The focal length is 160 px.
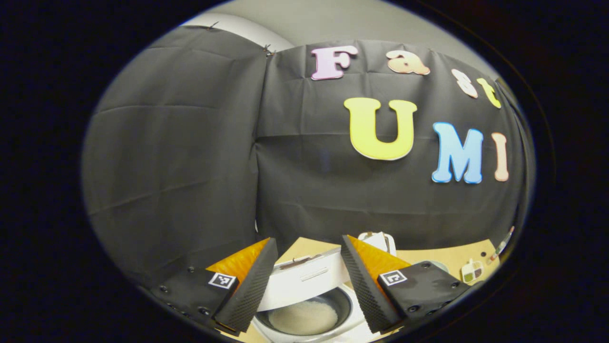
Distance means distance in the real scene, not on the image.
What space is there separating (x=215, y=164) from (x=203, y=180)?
0.378 ft

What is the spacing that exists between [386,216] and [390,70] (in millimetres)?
849

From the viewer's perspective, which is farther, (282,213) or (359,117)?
(282,213)

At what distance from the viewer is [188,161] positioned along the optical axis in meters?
0.541

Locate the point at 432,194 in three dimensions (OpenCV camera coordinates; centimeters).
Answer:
(58.1, 10.7, 50.9)

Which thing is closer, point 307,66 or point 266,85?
point 307,66

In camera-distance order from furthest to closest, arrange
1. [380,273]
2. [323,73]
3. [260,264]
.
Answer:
[323,73], [260,264], [380,273]

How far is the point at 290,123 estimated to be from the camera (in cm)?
80.2

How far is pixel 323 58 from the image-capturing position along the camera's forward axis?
689 millimetres

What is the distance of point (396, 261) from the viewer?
8.1 centimetres

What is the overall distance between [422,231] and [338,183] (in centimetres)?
52.2

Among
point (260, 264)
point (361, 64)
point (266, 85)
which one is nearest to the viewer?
point (260, 264)

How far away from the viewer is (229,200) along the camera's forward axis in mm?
757

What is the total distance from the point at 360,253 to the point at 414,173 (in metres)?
0.627

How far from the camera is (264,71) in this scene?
0.873 m

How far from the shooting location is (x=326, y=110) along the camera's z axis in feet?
2.324

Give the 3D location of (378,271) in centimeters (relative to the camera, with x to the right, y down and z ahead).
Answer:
(5.0, 7.7, 7.5)

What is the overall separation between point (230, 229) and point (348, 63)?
129.0 centimetres

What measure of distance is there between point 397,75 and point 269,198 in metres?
1.075

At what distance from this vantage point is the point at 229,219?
75.3cm

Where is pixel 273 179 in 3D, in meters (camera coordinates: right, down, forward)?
(-0.183, 0.039, 0.861)

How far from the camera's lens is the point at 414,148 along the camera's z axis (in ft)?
1.775

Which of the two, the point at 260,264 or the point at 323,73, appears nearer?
the point at 260,264
